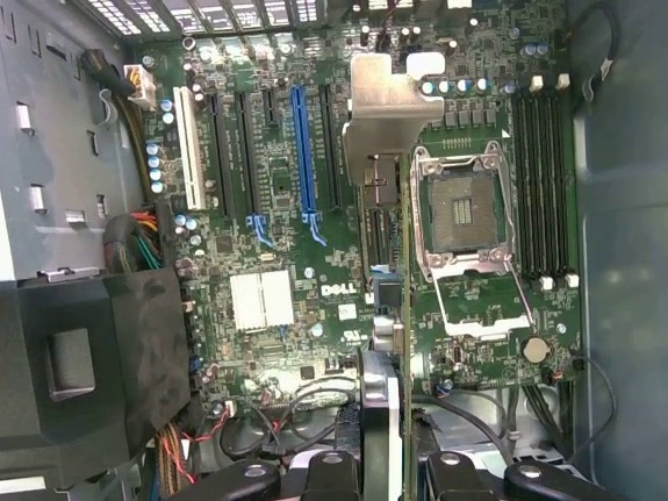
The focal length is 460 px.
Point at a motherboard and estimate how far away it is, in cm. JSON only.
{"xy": [286, 247], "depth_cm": 34.7}
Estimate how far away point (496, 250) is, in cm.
35.3
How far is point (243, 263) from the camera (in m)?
0.347
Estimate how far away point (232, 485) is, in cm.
9.3
